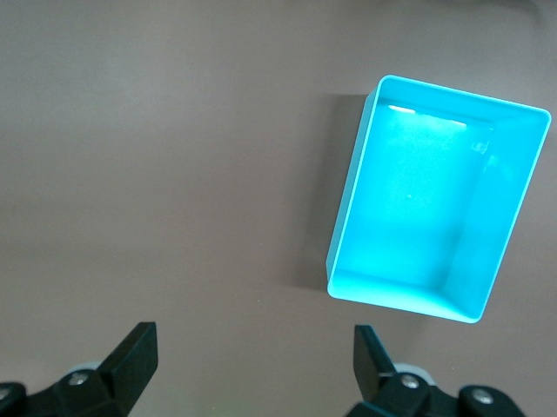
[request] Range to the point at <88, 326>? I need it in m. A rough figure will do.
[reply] 0.61 meters.
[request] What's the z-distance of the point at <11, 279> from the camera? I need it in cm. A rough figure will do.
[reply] The depth is 60 centimeters.
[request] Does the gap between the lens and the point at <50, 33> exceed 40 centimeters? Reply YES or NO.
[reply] YES
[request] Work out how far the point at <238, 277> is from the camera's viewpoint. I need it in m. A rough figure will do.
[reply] About 0.60 meters from the camera.
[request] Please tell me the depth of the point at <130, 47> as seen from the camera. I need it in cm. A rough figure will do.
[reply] Around 52 centimeters.
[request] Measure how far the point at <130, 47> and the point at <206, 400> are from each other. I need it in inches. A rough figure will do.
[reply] I'd say 25 inches.
